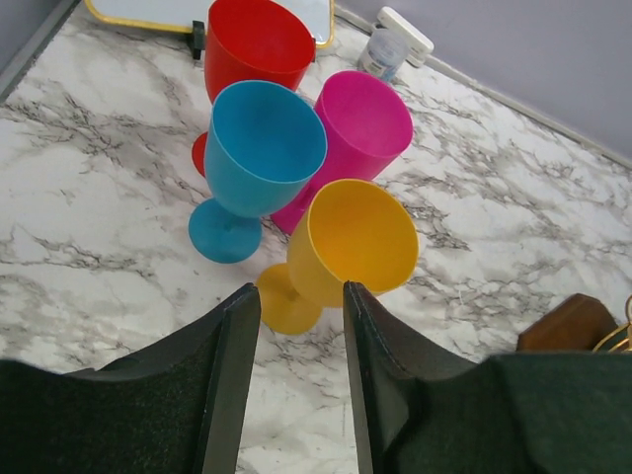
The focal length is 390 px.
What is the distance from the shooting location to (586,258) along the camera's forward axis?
613mm

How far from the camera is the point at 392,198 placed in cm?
27.9

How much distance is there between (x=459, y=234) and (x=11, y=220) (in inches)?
19.50

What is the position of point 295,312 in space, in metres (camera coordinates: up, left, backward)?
(-0.071, 0.024, -0.392)

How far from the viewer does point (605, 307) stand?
0.558m

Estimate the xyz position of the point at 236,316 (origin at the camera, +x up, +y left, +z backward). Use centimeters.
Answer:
(-2.0, 2.3, -10.6)

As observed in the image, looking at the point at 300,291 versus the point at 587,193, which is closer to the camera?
the point at 300,291

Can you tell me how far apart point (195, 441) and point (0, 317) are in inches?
12.79

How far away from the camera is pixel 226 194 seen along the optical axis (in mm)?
274

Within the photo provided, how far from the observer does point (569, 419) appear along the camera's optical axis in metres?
0.030

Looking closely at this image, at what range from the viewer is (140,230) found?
1.203ft

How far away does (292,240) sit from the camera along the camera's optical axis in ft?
0.907

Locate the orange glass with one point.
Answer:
(346, 244)

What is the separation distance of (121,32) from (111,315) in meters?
0.331

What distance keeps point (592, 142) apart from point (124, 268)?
858 millimetres

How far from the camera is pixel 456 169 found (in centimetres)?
57.6

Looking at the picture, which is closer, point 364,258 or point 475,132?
point 364,258

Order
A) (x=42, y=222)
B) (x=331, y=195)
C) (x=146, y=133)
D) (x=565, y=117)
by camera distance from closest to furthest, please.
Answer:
(x=331, y=195)
(x=42, y=222)
(x=146, y=133)
(x=565, y=117)
